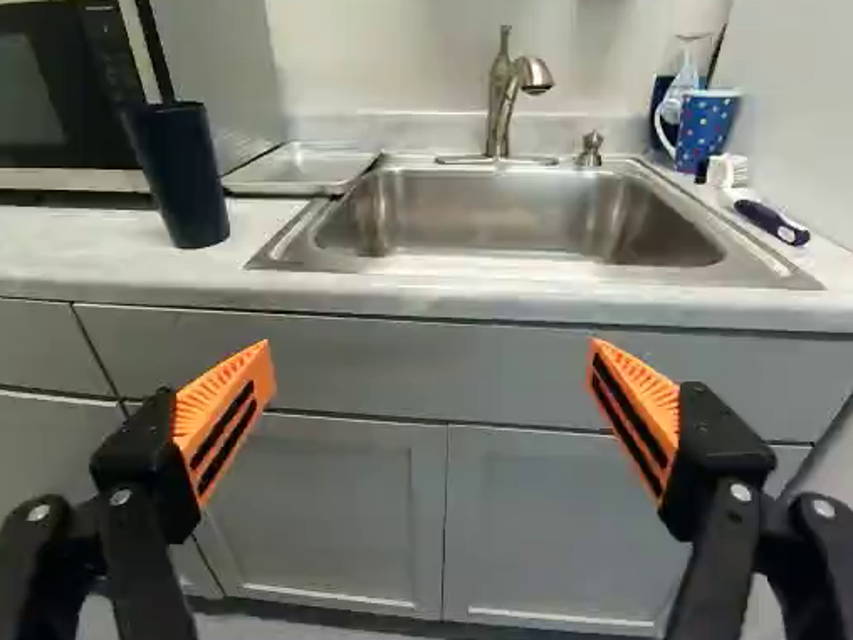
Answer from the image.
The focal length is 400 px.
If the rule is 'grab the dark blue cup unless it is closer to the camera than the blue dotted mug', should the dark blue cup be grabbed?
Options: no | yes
no
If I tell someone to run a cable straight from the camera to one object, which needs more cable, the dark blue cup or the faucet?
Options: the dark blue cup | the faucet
the faucet
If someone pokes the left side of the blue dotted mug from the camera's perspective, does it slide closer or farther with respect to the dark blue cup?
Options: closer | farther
farther
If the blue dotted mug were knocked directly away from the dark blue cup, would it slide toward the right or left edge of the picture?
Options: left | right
right
